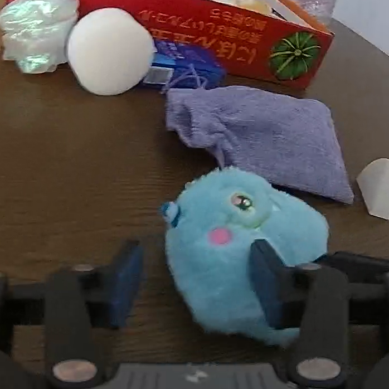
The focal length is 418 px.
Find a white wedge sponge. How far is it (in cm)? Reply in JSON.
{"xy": [382, 186], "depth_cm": 28.6}
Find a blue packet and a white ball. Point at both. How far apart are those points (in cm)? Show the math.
Blue packet: pixel (185, 65), depth ≈ 33.5 cm
White ball: pixel (108, 52), depth ≈ 28.3 cm
Offset in the image plane ≈ 5.2 cm
Depth offset = 33.5 - 28.3 = 5.2 cm
Distance = sqrt(offset in the image plane^2 + depth offset^2) = sqrt(5.2^2 + 5.2^2) = 7.4 cm
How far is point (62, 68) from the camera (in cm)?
31.8
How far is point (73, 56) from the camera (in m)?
0.278
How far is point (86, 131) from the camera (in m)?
0.262
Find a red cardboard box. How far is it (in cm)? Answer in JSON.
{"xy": [180, 18], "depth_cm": 36.1}
